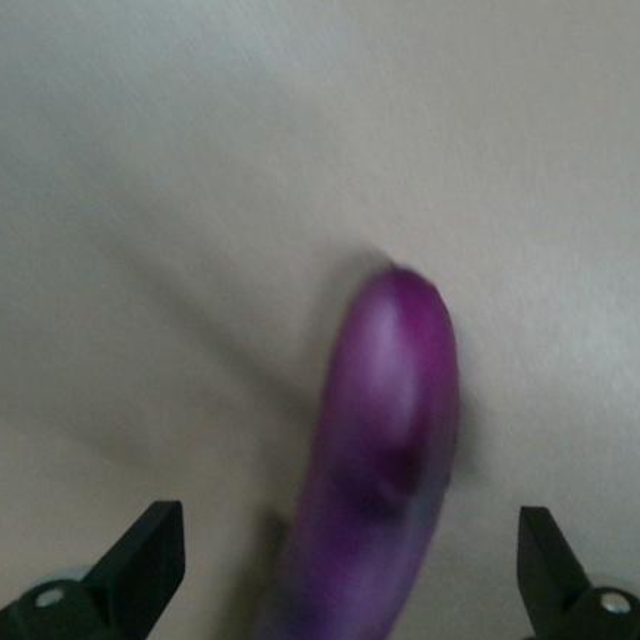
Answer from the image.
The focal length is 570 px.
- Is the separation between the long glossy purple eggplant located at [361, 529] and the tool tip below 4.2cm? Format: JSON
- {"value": true}
